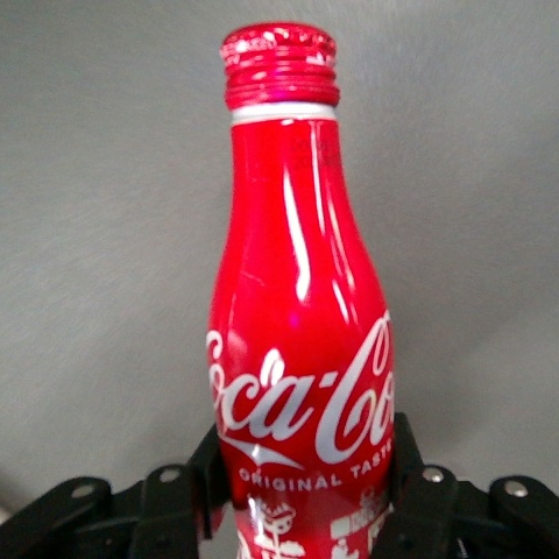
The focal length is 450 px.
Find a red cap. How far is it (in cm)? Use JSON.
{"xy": [278, 61], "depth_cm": 10.1}
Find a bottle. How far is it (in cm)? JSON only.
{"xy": [301, 349], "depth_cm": 10.4}
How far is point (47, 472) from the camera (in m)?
0.214
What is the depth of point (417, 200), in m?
0.205
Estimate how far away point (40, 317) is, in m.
0.200
